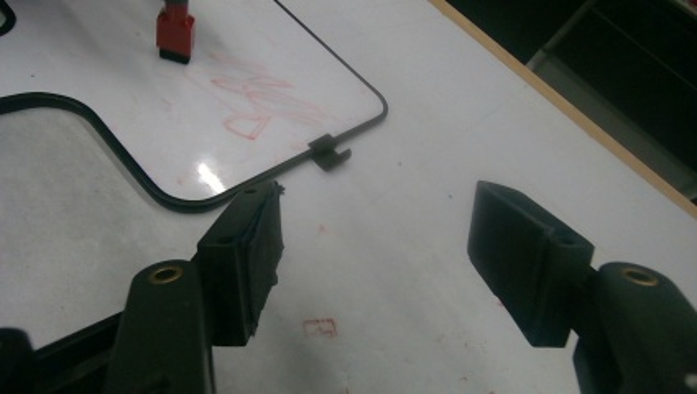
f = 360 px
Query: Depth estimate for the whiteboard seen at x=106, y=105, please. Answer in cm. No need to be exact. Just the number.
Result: 16
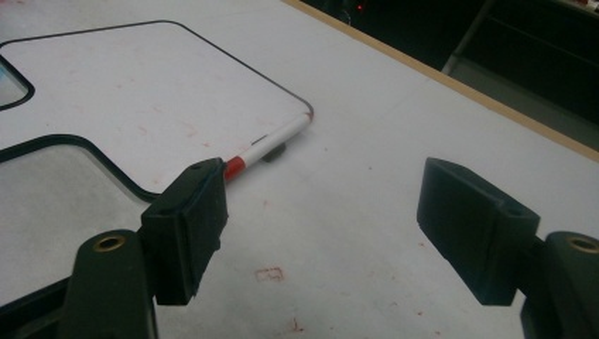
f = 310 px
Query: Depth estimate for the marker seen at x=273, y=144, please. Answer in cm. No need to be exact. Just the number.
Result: 22
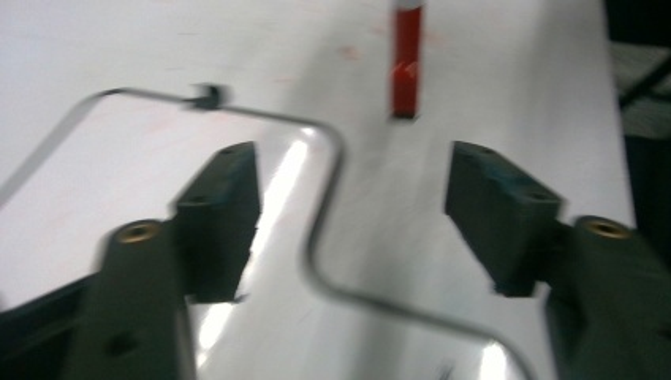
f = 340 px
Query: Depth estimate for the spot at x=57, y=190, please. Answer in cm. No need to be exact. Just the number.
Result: 18
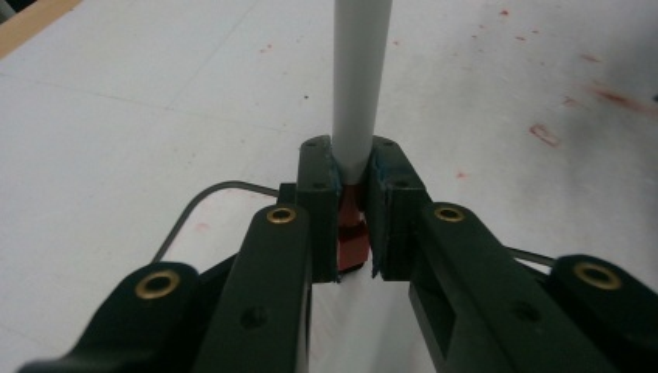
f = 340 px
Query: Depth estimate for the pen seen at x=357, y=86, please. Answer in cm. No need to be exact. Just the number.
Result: 7
